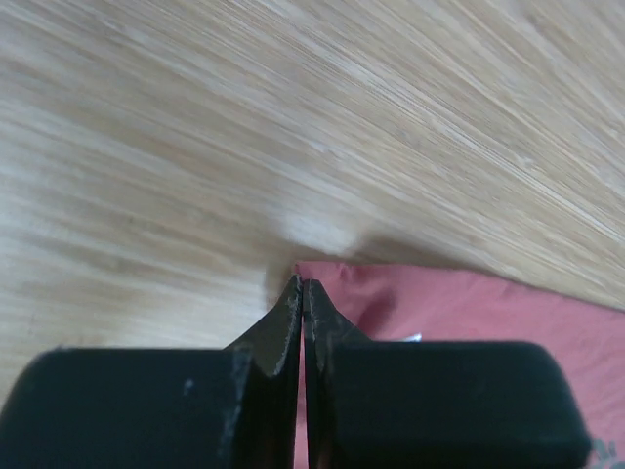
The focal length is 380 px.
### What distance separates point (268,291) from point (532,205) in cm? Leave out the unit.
14.5

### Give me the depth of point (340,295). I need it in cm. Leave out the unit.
17.6

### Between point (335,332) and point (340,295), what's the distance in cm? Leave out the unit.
8.7

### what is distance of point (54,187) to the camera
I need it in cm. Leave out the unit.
12.5

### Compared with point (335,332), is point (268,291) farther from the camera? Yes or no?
Yes.

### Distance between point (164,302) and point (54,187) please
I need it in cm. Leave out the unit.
5.6

